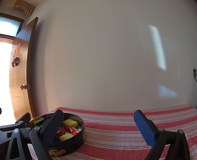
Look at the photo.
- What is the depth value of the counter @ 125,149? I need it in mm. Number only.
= 202
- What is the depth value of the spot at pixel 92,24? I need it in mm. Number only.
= 621
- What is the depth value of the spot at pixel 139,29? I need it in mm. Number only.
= 523
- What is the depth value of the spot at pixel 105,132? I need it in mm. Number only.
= 324
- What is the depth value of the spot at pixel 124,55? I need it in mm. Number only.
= 564
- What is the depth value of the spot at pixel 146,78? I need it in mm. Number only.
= 525
